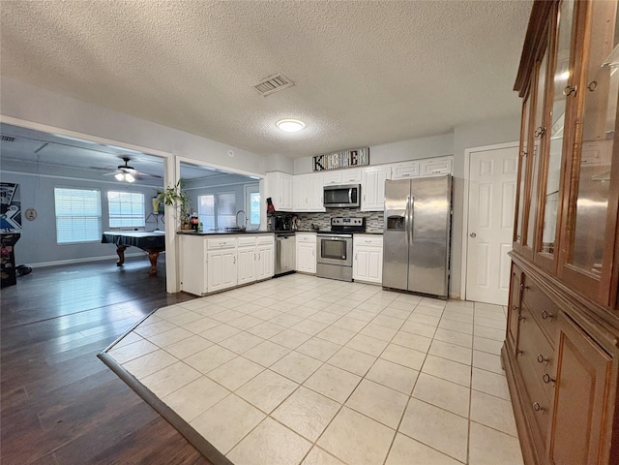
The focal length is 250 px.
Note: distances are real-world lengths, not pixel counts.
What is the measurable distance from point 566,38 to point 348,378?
218 centimetres

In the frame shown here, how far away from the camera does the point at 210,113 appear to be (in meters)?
3.20

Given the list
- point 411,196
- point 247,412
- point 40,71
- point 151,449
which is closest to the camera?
point 151,449

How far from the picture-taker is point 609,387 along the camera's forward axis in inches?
23.2

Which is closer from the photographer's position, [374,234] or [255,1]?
[255,1]

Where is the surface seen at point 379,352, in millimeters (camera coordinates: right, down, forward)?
(607, 1034, 2164)

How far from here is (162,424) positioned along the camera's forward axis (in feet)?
4.63

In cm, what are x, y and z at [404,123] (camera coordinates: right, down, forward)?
(133, -152, 350)

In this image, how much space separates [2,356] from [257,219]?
212 inches

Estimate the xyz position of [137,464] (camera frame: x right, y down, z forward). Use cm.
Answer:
(-81, 109, 118)

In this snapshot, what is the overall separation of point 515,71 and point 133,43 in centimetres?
322

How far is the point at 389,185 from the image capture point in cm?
397

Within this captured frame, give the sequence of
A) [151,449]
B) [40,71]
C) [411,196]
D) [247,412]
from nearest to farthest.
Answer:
[151,449]
[247,412]
[40,71]
[411,196]

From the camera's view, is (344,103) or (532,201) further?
(344,103)

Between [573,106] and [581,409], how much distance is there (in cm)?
102

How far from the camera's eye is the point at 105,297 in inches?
143

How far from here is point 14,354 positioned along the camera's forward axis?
209cm

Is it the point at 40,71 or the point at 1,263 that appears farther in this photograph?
the point at 1,263

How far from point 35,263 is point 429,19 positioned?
28.2 ft

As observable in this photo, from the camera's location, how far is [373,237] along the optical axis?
4.38 meters

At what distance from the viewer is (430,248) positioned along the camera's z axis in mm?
3672

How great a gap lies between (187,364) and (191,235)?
7.34 feet

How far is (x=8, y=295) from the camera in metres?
3.58
